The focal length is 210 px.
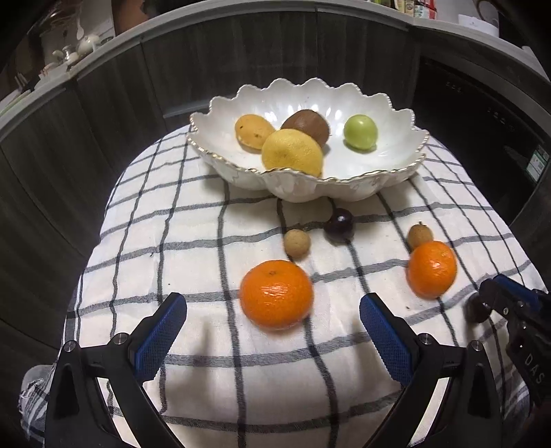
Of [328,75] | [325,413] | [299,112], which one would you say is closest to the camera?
[325,413]

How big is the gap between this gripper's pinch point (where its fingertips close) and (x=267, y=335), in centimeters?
3.6

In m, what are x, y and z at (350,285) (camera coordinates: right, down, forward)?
(0.060, 0.040, 0.154)

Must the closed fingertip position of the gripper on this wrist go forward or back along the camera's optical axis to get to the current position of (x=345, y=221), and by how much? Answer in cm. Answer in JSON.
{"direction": "forward", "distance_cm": 3.8}

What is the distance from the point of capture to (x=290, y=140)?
0.587ft

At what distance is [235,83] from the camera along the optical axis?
0.597m

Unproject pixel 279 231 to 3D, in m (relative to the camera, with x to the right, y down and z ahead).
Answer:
(0.005, -0.003, 0.192)

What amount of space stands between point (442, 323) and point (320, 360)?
108 mm

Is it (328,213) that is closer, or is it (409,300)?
(409,300)

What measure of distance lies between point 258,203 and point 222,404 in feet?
0.603

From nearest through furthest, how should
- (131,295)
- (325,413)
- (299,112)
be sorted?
1. (325,413)
2. (131,295)
3. (299,112)

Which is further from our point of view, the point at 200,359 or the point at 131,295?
the point at 131,295

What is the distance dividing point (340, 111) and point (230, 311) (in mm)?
332

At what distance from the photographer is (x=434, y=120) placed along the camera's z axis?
0.511m

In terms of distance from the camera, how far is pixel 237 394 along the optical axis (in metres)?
0.110

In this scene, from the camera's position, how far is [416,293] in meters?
0.140

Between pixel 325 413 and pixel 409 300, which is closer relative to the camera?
pixel 325 413

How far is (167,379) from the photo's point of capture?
114mm

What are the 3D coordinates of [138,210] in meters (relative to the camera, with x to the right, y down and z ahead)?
(-0.166, -0.030, 0.224)

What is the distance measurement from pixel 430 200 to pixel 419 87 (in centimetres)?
71.0

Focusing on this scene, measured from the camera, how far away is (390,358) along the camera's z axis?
0.068 meters

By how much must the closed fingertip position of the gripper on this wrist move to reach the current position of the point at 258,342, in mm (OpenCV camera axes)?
(-10, 40, 3)

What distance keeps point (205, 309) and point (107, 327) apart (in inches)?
4.08

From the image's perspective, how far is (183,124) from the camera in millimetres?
698

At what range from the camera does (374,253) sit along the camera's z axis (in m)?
0.170

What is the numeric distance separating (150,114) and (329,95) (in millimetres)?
705

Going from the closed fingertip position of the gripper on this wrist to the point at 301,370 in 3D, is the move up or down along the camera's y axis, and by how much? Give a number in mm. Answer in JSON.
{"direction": "down", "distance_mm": 55}
